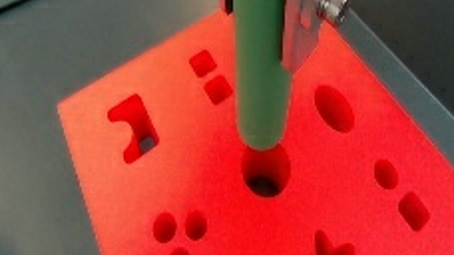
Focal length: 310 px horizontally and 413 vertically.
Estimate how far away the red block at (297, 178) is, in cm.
21.6
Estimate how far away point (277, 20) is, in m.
0.127
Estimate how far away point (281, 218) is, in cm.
20.5
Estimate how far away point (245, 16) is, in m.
0.130
